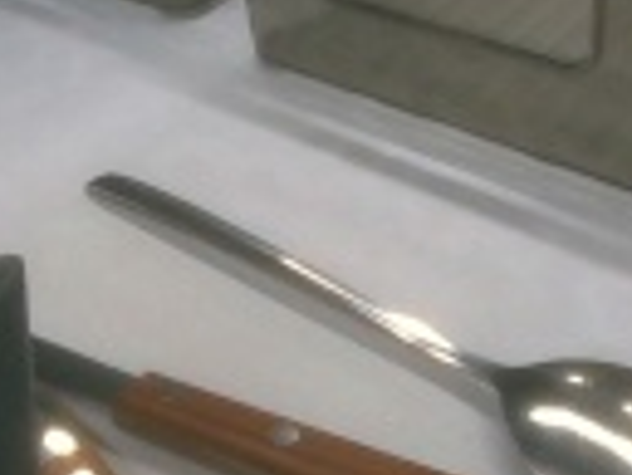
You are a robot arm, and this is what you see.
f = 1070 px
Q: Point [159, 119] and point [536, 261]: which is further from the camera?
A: Point [159, 119].
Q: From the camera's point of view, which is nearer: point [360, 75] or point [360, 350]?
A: Point [360, 350].
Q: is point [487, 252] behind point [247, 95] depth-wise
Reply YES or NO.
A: NO.
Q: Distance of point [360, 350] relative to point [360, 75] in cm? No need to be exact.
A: Roughly 9cm.
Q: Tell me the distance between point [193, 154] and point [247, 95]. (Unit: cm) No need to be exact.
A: Roughly 3cm.
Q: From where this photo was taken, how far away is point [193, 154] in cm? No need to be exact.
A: Roughly 30cm.
